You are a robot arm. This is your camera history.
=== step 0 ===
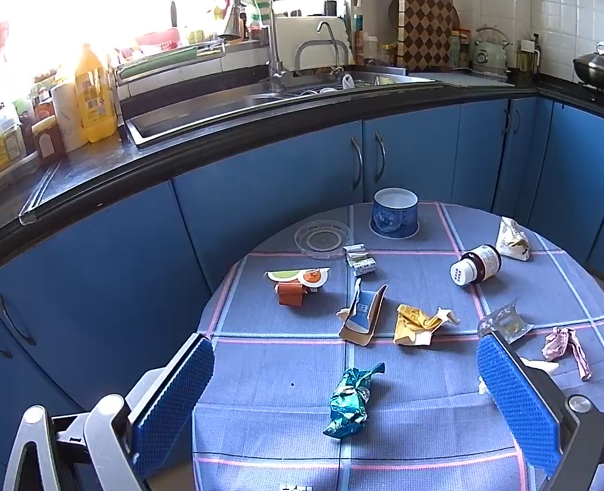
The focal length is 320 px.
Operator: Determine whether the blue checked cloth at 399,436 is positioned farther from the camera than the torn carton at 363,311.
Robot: No
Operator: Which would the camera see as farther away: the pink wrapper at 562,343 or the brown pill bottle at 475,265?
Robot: The brown pill bottle
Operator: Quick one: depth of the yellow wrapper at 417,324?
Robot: 34.1 cm
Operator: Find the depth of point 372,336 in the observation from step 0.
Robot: 34.7 cm
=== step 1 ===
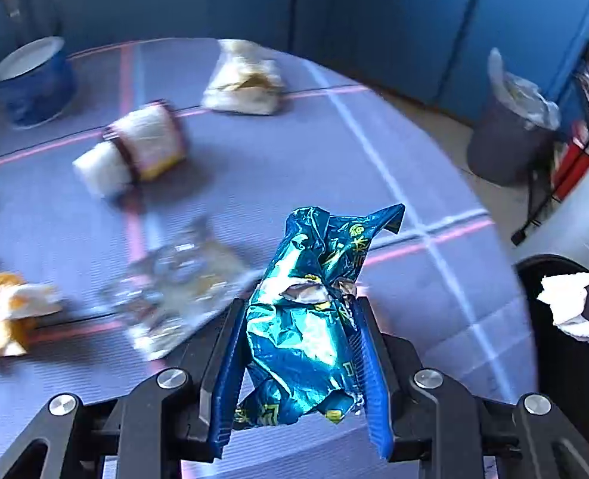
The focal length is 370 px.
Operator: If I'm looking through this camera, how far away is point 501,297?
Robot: 20.5 cm
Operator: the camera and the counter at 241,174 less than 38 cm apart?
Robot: Yes
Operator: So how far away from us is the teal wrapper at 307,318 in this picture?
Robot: 10.0 cm
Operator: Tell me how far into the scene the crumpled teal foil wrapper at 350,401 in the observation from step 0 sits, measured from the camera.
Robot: 26.1 cm
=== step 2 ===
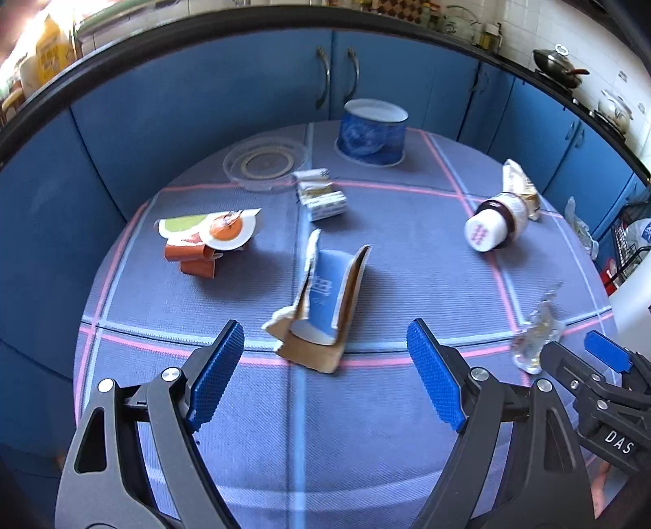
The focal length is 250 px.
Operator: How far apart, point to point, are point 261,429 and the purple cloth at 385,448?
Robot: 7.0 cm
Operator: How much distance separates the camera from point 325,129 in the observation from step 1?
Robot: 27.4 cm
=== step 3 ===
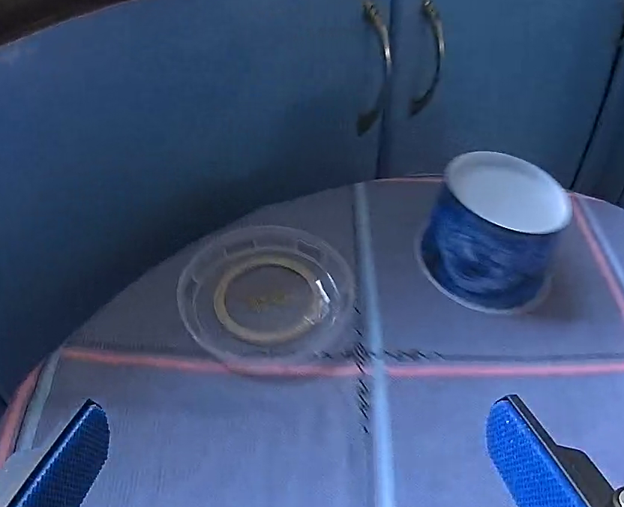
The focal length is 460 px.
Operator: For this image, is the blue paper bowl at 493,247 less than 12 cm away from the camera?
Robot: No
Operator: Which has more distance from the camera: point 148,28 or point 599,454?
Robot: Point 148,28
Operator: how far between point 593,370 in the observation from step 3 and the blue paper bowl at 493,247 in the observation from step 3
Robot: 8.8 cm
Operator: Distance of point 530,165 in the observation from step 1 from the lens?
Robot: 102.8 cm
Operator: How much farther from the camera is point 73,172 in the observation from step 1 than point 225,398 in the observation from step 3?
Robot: 3.4 cm
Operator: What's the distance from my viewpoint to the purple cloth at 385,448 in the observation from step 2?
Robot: 10.9 cm
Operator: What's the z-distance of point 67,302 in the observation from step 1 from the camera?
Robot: 18.0 cm
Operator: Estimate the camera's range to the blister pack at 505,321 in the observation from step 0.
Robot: 32.5 cm
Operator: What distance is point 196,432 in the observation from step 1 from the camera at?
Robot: 6.5 cm
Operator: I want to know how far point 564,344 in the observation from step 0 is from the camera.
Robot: 26.8 cm
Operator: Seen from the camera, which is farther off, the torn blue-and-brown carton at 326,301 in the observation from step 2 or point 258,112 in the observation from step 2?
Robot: Point 258,112 in the observation from step 2
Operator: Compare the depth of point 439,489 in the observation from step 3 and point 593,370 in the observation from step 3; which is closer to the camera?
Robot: Point 439,489 in the observation from step 3
